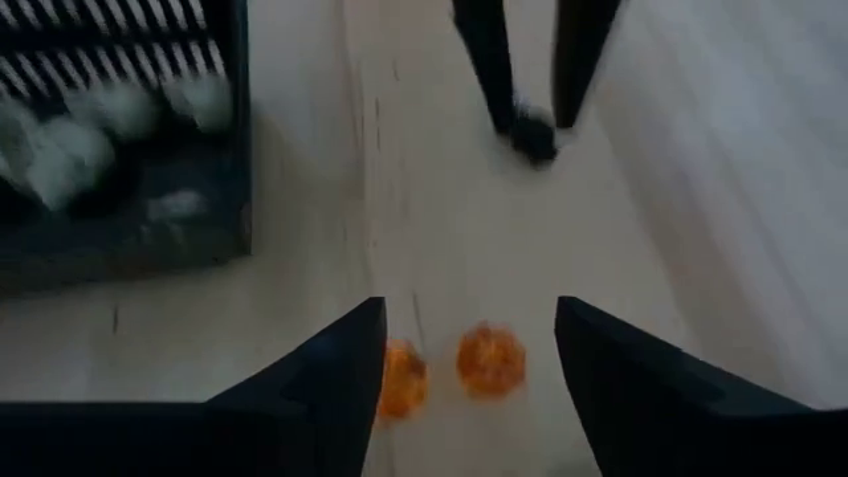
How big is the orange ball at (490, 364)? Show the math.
Real size ≈ 2.3 cm
Edges: (490, 326), (490, 398)
Size in the image = 398 − 326 = 72 px
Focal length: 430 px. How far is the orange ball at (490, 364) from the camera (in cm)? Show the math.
Distance from the camera = focal length × real size ÷ size in the image = 430 × 2.3 ÷ 72 = 13.7 cm
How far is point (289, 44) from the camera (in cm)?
21.4
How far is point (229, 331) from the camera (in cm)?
14.5
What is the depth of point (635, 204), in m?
0.181
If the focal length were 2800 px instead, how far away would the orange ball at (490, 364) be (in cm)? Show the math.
Distance from the camera = focal length × real size ÷ size in the image = 2800 × 2.3 ÷ 72 = 89.4 cm
